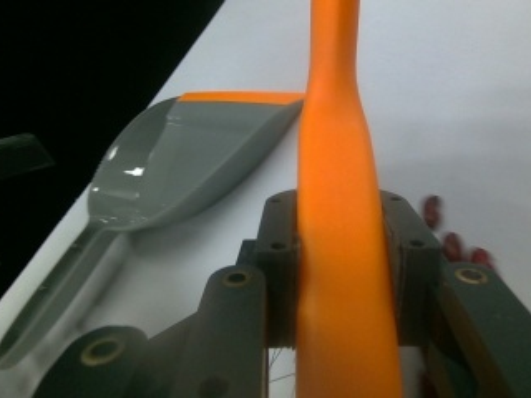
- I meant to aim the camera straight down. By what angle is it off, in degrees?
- 50 degrees
